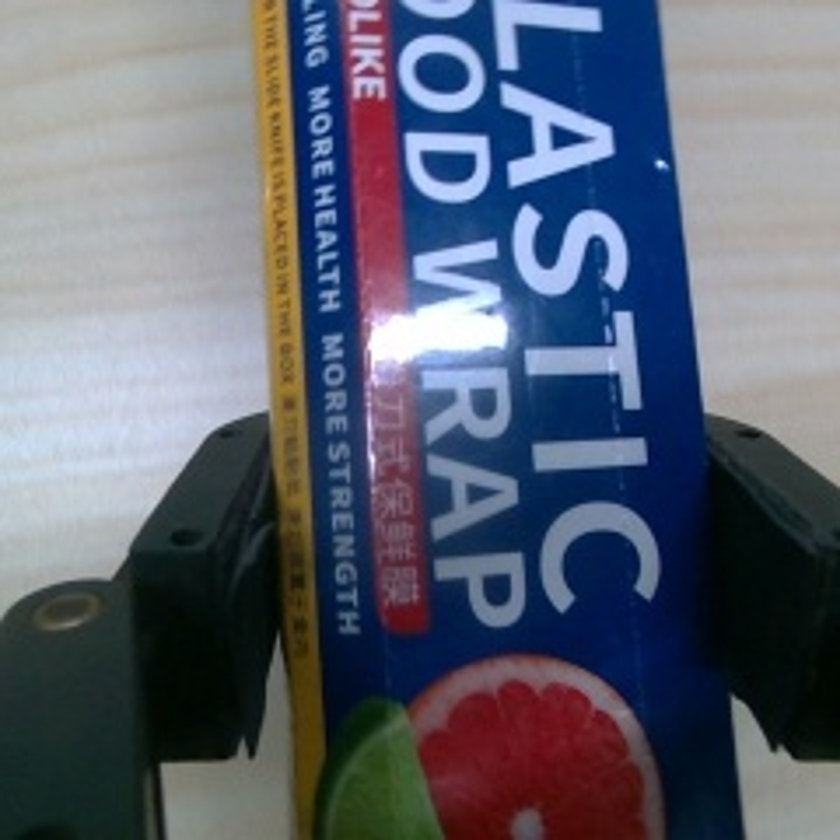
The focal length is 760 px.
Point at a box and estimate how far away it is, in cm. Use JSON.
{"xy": [512, 705], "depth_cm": 7.5}
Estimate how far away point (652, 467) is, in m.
0.084
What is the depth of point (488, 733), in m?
0.074
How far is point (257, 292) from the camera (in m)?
0.139
